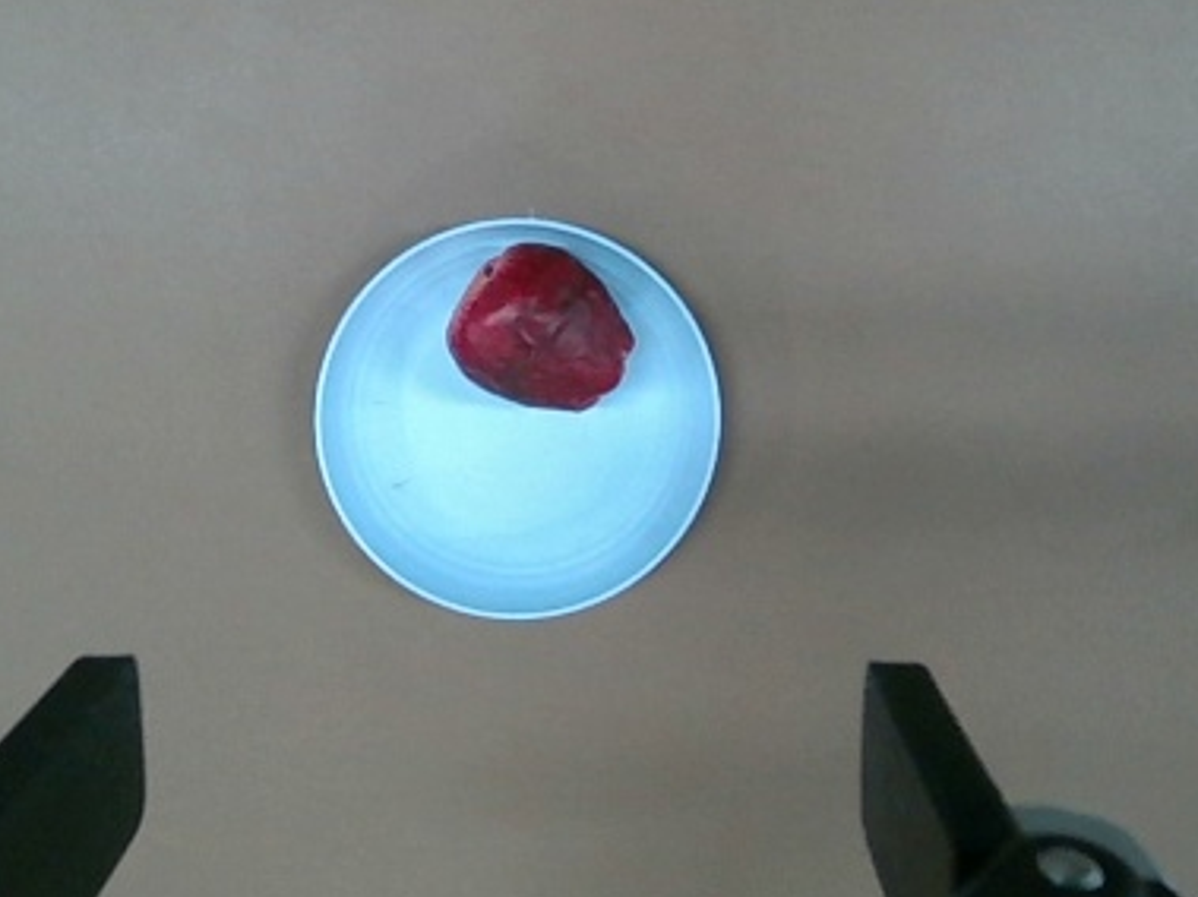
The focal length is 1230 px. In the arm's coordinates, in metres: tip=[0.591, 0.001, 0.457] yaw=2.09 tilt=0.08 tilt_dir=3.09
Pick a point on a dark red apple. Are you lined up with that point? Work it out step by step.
Dark red apple: at (538, 330)
Where the gripper would land: (521, 393)
Error right in the picture ≈ 0.008 m
Error up in the picture ≈ 0.029 m
Picture right, in the arm's axes = (cos(yaw), sin(yaw)) = (cos(2.09), sin(2.09)) = (-0.496, 0.868)
Picture up, in the arm's axes = (-sin(yaw), cos(yaw)) = (-0.868, -0.496)
Move = error right × picture right + error up × picture up = 0.008 × (-0.496, 0.868) + 0.029 × (-0.868, -0.496) = (-0.029, -0.007) m
New position = tip + move = (0.591, 0.001) + (-0.029, -0.007) = (0.562, -0.006) m
Length of the move = √((-0.029)² + (-0.007)²) = 0.030 m
Lined up (within 0.02 m)? 0.030 ≥ 0.02, so no
